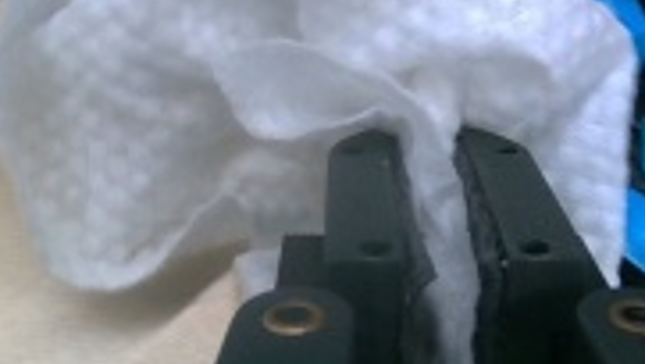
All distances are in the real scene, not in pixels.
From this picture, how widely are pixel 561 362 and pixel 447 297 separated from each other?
1.6cm

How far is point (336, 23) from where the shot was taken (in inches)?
3.21

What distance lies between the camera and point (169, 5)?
0.081m

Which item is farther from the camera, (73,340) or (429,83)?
(73,340)

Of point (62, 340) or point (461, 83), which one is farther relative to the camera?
point (62, 340)

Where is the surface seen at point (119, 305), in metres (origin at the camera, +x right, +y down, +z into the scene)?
(-0.028, 0.017, 0.108)

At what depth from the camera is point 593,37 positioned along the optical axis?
8.4cm

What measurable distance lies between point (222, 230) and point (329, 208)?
2.2cm

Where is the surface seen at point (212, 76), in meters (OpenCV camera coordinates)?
(-0.012, -0.011, 0.084)

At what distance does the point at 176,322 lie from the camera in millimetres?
108

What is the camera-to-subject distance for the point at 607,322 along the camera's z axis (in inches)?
2.28

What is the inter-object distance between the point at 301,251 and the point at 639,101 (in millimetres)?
59

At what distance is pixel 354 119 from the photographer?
8.3 centimetres

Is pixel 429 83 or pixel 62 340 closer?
pixel 429 83

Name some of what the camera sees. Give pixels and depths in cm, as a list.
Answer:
- white wipe (272, 23): 8.4 cm

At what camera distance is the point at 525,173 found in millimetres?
78

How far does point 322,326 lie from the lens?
0.059 m
